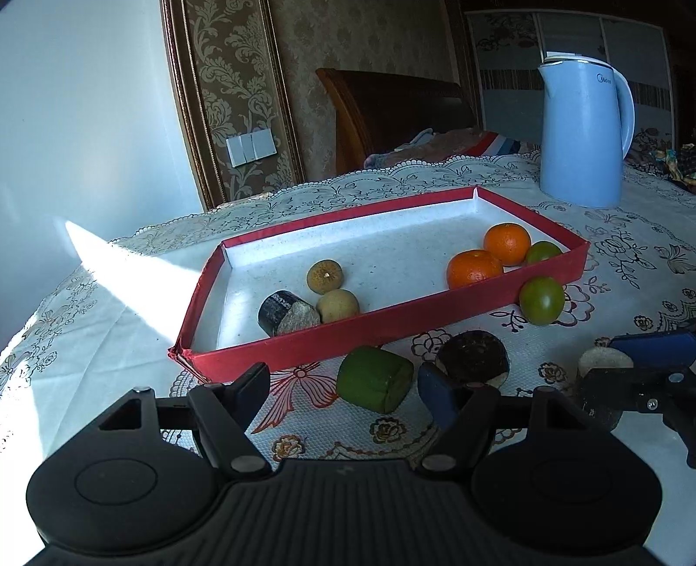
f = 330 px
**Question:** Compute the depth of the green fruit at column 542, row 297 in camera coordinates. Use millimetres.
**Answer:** Around 186 millimetres.

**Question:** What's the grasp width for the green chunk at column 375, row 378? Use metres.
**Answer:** Around 0.038 metres.

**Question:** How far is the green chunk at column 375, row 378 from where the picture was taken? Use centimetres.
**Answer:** Around 15.5 centimetres.

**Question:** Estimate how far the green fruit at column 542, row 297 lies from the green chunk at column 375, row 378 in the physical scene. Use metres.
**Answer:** Around 0.125 metres.

